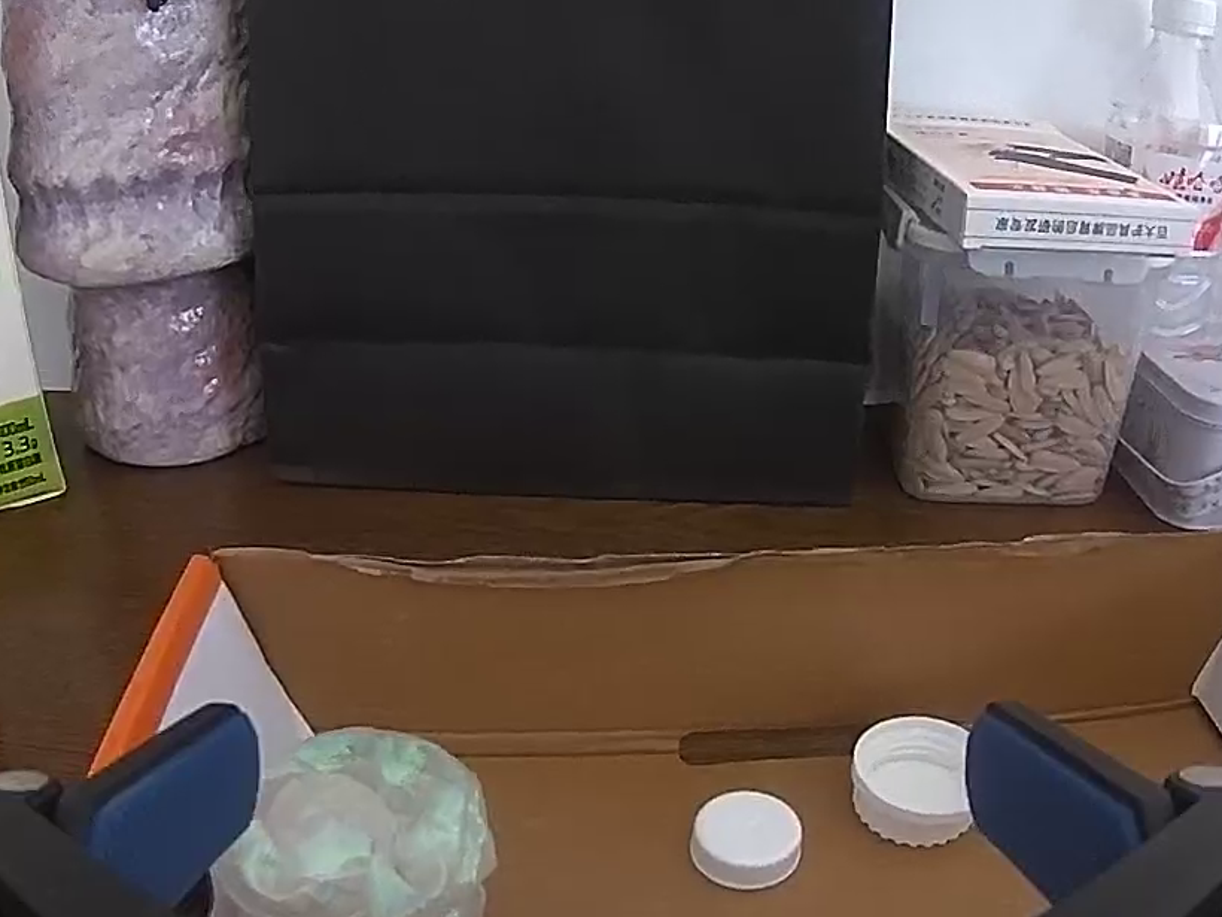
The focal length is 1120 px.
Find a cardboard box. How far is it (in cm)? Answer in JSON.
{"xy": [607, 697], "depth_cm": 32.0}
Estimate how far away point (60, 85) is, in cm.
40.2
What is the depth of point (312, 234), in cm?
44.4
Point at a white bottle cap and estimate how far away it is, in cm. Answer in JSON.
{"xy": [748, 838], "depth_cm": 28.3}
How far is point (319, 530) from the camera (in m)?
0.455
